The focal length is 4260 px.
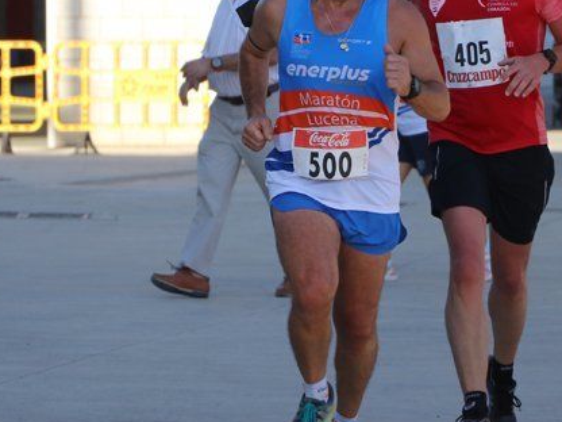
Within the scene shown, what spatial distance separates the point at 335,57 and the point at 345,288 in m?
0.80

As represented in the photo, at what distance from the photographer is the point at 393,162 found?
46.8ft

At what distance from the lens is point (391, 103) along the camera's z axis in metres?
14.1

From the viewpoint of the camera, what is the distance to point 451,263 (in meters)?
14.9

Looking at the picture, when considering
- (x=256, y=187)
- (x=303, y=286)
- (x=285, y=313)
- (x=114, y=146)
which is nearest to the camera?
(x=303, y=286)

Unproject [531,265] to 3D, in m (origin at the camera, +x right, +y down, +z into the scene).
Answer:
(1.55, 0.34, 26.28)

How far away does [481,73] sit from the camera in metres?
15.1

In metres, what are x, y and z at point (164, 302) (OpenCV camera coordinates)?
(-0.63, 0.50, 23.15)

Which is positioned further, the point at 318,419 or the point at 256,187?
the point at 256,187

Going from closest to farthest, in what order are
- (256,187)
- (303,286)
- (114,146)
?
(303,286) < (256,187) < (114,146)

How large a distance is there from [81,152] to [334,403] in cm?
3245

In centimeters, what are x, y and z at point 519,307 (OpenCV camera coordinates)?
(87, 35, 1551)

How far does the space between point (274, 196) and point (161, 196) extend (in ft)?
70.6

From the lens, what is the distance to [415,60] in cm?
1403

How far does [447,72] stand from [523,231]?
0.63 metres

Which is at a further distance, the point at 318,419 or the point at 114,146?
the point at 114,146

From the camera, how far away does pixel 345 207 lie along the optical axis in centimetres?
1400

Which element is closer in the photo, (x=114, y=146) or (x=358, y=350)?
(x=358, y=350)

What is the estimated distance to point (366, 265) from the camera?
46.2 feet

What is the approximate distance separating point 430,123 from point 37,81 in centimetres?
3289

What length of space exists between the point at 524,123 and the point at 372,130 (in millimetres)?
1297

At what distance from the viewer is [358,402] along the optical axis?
14177 mm

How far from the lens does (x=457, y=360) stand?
1480 cm
